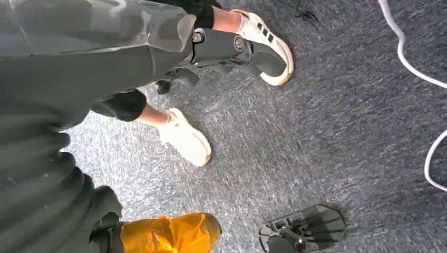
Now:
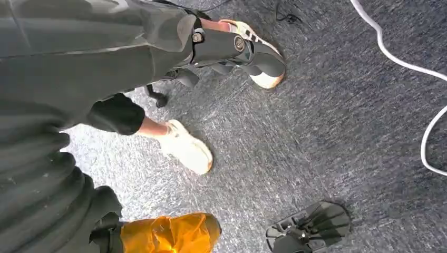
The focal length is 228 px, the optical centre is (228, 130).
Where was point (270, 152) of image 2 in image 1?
[270, 151]
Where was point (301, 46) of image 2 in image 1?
[313, 45]
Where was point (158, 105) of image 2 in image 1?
[159, 92]
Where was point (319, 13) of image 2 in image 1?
[335, 12]
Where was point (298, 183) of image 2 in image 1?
[296, 184]
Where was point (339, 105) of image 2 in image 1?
[346, 110]
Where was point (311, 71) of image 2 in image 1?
[321, 73]
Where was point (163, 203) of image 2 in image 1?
[157, 191]
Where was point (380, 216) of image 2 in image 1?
[376, 225]
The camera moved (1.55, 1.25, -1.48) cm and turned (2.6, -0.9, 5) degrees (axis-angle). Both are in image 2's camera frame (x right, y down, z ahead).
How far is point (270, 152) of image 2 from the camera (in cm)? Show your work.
Match in image 1: (270, 151)
Lens distortion: small
With the camera's turn undone = (270, 151) rotated by (-2.6, 0.9, -5) degrees = (276, 158)
Shift in x = 276 - 270 = 6 px, too small to triangulate
Depth: about 64.8 cm
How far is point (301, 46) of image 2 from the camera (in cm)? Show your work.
Match in image 1: (313, 45)
Lens distortion: small
With the camera's turn undone = (313, 45) rotated by (-2.6, 0.9, -5) degrees = (308, 49)
Shift in x = 308 - 301 = 7 px, too small to triangulate
Depth: about 61.0 cm
